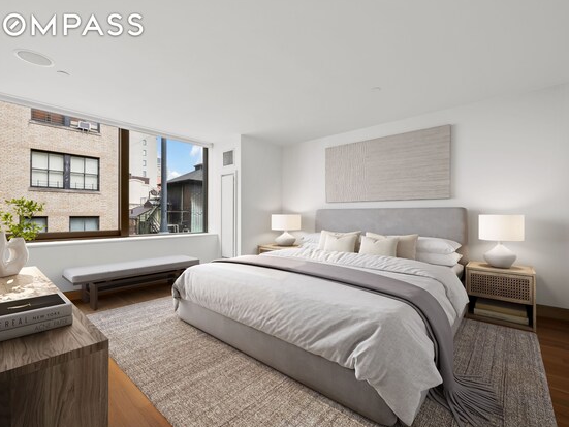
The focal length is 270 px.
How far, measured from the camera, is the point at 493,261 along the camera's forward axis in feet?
9.14

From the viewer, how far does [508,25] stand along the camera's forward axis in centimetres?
195

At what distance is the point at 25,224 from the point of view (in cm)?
166

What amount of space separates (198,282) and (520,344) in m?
2.83

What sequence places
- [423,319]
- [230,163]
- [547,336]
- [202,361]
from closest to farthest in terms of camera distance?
[423,319], [202,361], [547,336], [230,163]

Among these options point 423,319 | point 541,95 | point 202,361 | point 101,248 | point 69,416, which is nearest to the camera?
point 69,416

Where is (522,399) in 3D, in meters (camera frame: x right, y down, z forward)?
(1.42, 1.11, 1.61)

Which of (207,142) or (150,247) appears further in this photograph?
(207,142)

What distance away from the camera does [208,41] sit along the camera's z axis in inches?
85.5

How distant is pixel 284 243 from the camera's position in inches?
186

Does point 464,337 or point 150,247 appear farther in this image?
point 150,247

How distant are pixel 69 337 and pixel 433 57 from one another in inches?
118

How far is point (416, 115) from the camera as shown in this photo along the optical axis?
3643mm

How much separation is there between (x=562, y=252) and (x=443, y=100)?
203 cm

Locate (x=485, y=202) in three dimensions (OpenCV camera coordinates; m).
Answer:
(2.36, -0.13, 3.16)

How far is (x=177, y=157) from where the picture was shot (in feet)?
16.2

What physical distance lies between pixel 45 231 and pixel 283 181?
3.64 m

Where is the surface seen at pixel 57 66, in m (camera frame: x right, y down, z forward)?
(-2.06, -1.33, 2.51)

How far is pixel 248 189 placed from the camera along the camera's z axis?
4.71 metres

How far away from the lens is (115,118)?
380 cm

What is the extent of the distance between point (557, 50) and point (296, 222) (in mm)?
3521

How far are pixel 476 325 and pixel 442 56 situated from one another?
2543mm

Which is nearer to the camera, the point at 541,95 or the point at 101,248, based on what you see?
the point at 541,95
